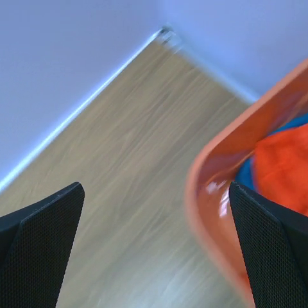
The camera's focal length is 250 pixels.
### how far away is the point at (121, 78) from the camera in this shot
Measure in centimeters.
55.8 cm

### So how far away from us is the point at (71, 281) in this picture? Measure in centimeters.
44.5 cm

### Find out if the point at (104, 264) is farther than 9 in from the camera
Yes

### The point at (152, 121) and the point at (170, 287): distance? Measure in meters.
0.295 m

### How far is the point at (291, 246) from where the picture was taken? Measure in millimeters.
76 mm

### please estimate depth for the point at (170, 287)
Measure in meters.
0.386 m

